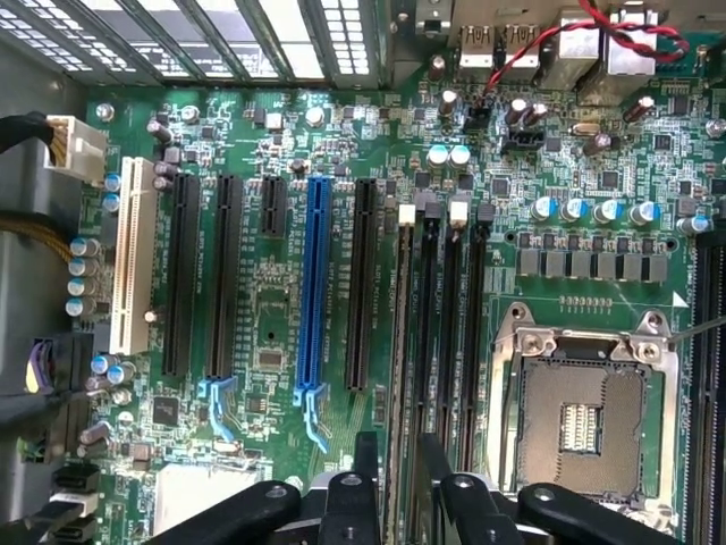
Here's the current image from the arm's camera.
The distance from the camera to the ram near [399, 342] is 0.194 m.
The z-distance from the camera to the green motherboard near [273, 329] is 0.201 m.
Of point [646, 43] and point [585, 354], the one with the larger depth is point [585, 354].
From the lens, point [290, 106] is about 0.203 m away.
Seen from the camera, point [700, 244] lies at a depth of 0.184 m.
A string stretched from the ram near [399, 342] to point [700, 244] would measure 0.132 m.
